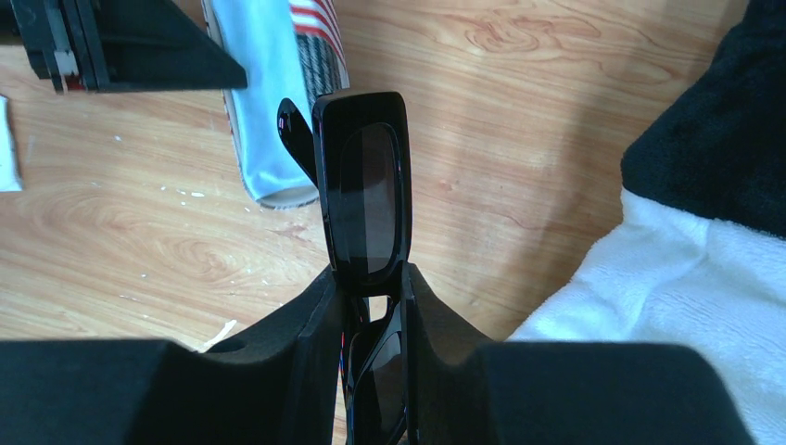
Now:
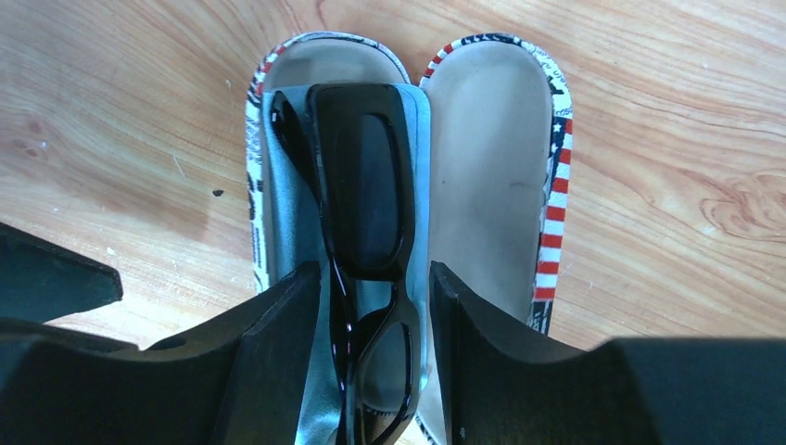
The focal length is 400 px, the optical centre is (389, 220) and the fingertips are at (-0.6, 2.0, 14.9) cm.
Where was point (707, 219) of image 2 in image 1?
[473, 43]
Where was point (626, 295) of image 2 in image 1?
[438, 106]
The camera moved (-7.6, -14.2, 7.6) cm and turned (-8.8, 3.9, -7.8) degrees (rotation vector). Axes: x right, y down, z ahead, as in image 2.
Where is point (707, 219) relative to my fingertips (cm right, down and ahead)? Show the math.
Match in image 1: (473, 43)
Lens distortion: small
Without the rotation = (473, 43) rotated by (8.8, -3.9, 7.8) degrees = (480, -20)
Shift in y = -20 - 219 = -239 px
Pixels from centre = -20 - 220 = -240 px
Depth = (focal length * move down - pixels from centre * move ahead) / shift = (400 * (-14.2) - (-240) * 7.6) / (-239) = (-5680 - (-1824)) / (-239) = -3856 / (-239) = 16.1 cm
Right of the camera: about 13.0 cm
Down from the camera: about 0.0 cm
Offset = (right, down, depth) - fingertips = (13.0, 0.0, 16.1) - (-0.6, 2.0, 14.9) = (13.6, -2.0, 1.2) cm
Between the fingers? no
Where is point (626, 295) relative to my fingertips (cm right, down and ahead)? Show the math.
Match in image 1: (438, 106)
Lens distortion: small
Without the rotation = (438, 106) rotated by (8.8, -3.9, 7.8) degrees = (433, 44)
Shift in y = 44 - 295 = -251 px
Pixels from centre = 44 - 220 = -176 px
Depth = (focal length * move down - pixels from centre * move ahead) / shift = (400 * (-14.2) - (-176) * 7.6) / (-251) = (-5680 - (-1337.6)) / (-251) = -4342.4 / (-251) = 17.3 cm
Right of the camera: about 10.4 cm
Down from the camera: about 3.3 cm
Offset = (right, down, depth) - fingertips = (10.4, 3.3, 17.3) - (-0.6, 2.0, 14.9) = (11.0, 1.3, 2.4) cm
Between the fingers? no
